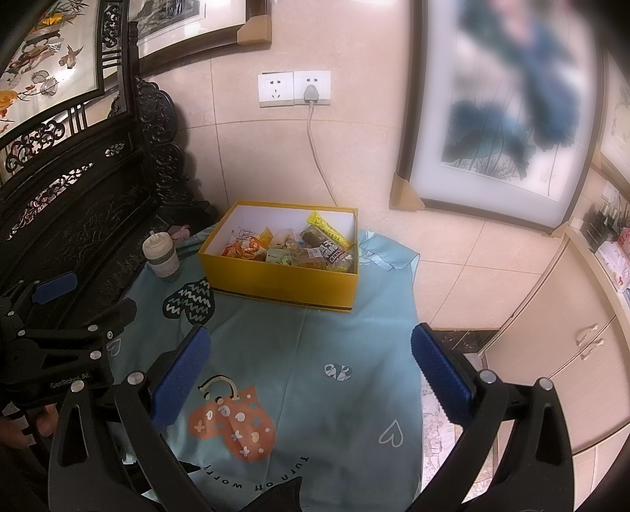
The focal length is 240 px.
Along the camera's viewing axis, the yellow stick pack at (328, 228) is 0.62 meters out.
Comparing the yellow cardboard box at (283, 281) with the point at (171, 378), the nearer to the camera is the point at (171, 378).
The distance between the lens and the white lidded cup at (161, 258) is 0.50 meters.
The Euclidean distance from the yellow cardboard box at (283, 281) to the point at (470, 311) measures 0.89 meters.
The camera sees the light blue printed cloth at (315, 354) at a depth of 0.43 meters.
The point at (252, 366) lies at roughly 0.41 meters from the camera.
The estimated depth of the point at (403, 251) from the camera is 0.63 meters.
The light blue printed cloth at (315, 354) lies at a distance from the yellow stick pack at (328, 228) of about 0.32 meters.
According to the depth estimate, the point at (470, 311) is 0.89 meters from the camera.
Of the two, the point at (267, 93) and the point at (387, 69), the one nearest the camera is the point at (387, 69).
